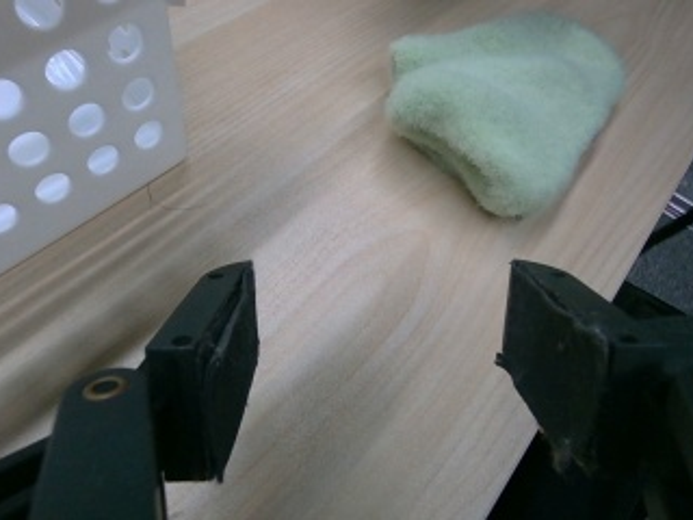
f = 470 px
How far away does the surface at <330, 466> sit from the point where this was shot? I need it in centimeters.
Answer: 11.7 cm.
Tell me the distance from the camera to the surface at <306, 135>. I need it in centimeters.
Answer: Estimated at 17.5 cm.
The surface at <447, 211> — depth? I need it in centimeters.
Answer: 16.6 cm.
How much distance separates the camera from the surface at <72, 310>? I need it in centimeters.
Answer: I'd say 12.8 cm.
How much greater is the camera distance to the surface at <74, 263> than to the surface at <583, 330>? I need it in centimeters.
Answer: The gap is 6.4 cm.
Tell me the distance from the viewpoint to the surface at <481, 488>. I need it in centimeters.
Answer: Its depth is about 11.9 cm.
